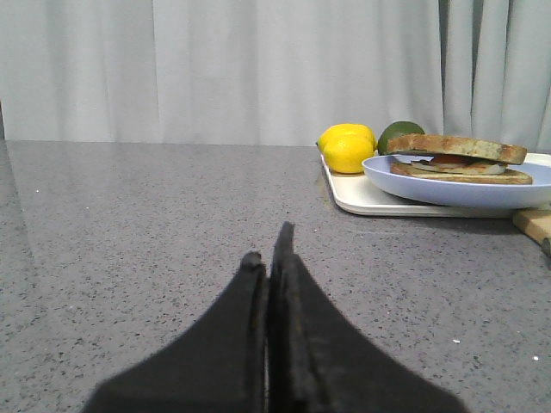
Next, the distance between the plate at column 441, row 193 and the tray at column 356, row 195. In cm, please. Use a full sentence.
The actual distance between the plate at column 441, row 193 and the tray at column 356, row 195 is close to 12.0 centimetres.
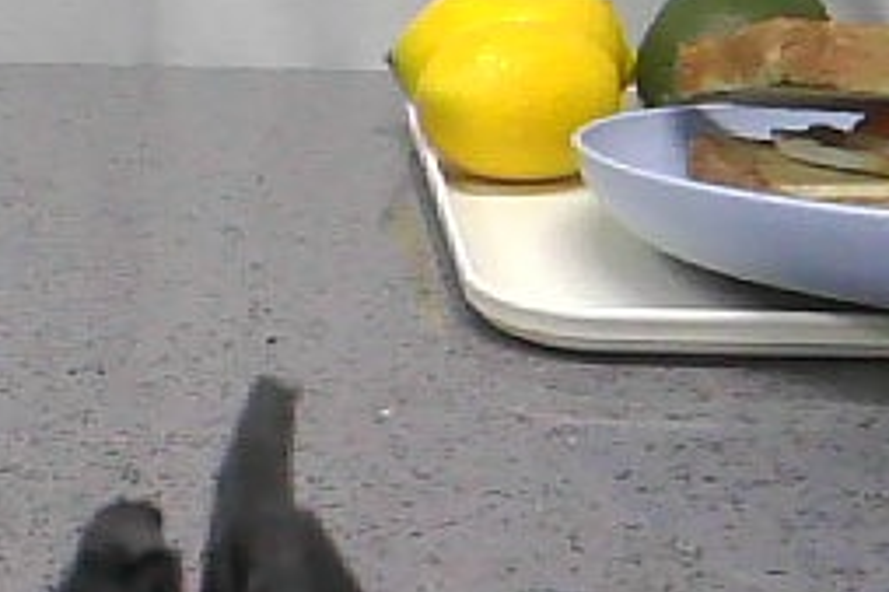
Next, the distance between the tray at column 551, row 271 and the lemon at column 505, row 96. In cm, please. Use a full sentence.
The actual distance between the tray at column 551, row 271 and the lemon at column 505, row 96 is close to 8.5 centimetres.
